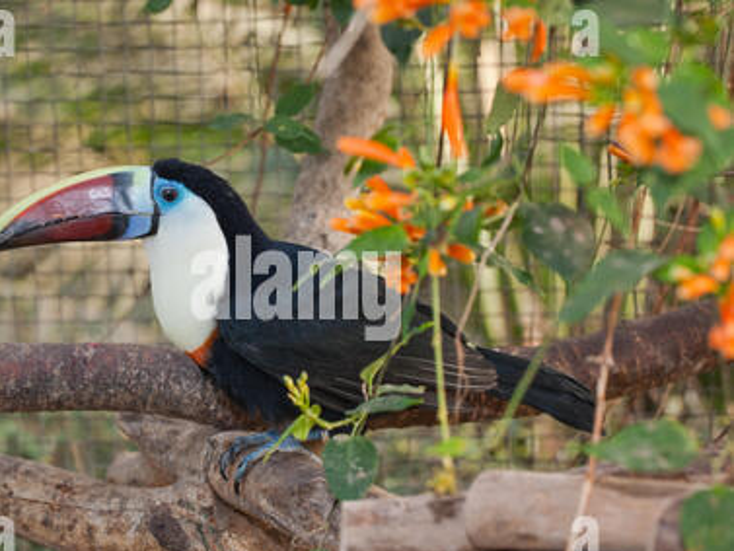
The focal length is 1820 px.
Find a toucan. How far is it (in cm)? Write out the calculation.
Pixel: (246, 330)
Edge pixels: (24, 201), (590, 429)
Apparent size = sqrt((590 - 24)**2 + (429 - 201)**2) = 610 px
Real size ~ 52.0 cm
Depth = focal length * real size / apparent size = 1820 * 52.0 / 610 = 155.1 cm
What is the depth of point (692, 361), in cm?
168.1
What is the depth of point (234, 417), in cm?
162.8
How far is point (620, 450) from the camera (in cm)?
100.9
